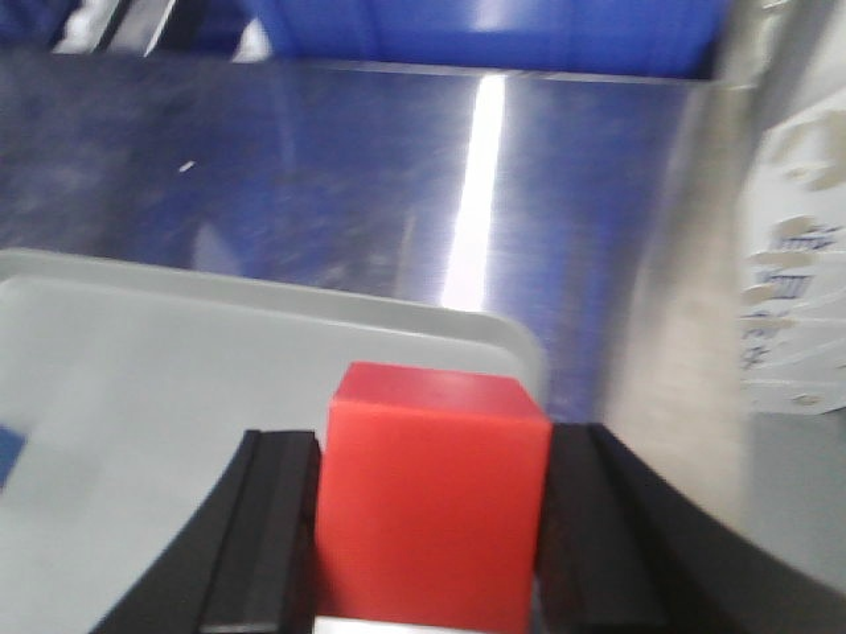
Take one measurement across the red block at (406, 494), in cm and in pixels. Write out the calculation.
Actual span ≈ 3.2 cm
Edges: (320, 485), (538, 509)
Span in the image = √((538 − 320)² + (509 − 485)²) = 219 px
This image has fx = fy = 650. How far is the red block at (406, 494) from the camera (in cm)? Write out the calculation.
Depth = focal length × actual span / span in the image = 650 × 3.2 / 219 = 9.5 cm
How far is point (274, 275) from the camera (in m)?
0.38
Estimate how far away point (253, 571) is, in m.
0.08
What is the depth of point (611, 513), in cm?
9.1
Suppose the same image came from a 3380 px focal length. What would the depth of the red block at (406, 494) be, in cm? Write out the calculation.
Depth = focal length × actual span / span in the image = 3380 × 3.2 / 219 = 49.4 cm
